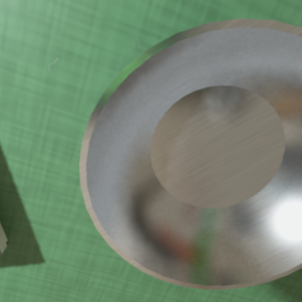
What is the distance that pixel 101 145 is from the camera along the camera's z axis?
0.14 meters

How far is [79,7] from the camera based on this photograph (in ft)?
0.47

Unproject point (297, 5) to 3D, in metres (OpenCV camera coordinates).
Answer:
(0.069, -0.068, 0.143)

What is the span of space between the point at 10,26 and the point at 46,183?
8.6 centimetres

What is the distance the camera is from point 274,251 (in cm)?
17.1

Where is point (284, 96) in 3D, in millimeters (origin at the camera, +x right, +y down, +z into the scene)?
(66, -27, 152)

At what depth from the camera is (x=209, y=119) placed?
6.40 inches

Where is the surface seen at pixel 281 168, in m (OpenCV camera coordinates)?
(0.074, 0.010, 0.173)

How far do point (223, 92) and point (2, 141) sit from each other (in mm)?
123

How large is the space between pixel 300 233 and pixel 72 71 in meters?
0.15

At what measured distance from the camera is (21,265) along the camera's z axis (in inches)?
8.33

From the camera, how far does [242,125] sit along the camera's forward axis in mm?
163

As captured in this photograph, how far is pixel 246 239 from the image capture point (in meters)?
0.18

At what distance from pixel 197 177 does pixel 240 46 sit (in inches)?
3.04

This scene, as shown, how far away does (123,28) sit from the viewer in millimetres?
148

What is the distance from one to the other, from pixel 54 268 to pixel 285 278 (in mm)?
161

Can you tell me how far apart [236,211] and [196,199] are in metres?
0.03

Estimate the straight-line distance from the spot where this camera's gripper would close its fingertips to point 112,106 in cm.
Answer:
6.5

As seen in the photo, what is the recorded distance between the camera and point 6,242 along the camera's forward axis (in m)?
0.20
